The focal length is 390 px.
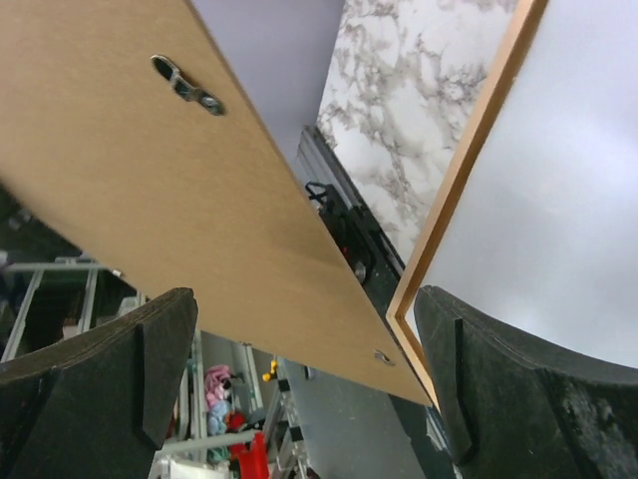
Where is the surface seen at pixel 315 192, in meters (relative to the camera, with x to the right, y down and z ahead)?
(-0.011, -0.091, 0.720)

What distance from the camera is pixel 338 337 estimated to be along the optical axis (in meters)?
0.264

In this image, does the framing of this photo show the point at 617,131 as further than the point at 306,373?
No

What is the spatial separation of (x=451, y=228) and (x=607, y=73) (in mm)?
177

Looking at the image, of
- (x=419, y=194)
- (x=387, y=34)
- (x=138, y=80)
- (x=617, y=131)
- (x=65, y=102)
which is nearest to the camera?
(x=138, y=80)

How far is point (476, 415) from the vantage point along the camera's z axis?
0.307 ft

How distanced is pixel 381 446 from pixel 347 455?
123mm

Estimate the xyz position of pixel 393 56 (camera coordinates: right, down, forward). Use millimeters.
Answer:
(90, -232, 489)

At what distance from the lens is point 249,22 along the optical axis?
65.0 centimetres

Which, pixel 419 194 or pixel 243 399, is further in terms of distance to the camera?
pixel 243 399

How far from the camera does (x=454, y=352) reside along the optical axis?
0.108 metres

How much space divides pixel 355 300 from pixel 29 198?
0.865 ft

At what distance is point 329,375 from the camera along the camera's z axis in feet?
2.249

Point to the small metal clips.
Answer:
(187, 84)

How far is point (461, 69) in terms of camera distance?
375mm

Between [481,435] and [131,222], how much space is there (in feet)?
0.743

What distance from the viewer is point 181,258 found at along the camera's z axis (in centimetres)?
26.1

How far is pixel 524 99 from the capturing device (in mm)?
307
